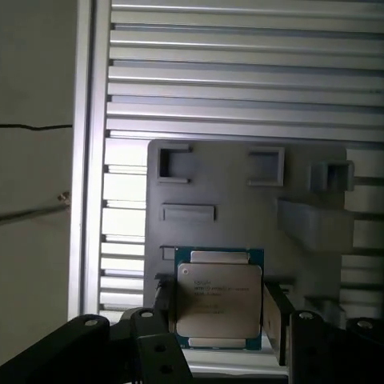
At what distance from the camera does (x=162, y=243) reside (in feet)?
1.150

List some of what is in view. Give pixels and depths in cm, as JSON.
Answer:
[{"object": "cpu", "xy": [218, 299], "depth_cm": 15.8}]

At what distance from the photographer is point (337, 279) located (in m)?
0.348

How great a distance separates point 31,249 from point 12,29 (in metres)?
0.835

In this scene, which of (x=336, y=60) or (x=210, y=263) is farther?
(x=336, y=60)

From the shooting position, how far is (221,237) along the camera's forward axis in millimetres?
350

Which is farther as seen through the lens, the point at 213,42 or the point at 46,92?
the point at 46,92

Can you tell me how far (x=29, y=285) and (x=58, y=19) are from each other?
101.4 cm

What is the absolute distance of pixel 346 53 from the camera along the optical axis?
1.132ft

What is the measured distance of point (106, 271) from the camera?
0.363 meters

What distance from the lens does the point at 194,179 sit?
1.145 ft

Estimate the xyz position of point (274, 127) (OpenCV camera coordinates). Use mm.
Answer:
(92, -71, 351)

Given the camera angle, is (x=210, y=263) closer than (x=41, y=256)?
Yes

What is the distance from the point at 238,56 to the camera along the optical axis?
350mm

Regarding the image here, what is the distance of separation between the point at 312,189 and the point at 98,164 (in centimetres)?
23.7

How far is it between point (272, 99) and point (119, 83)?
17.2 centimetres

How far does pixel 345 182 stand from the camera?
312 mm

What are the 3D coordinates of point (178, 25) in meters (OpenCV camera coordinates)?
(-0.015, -0.185, 0.352)
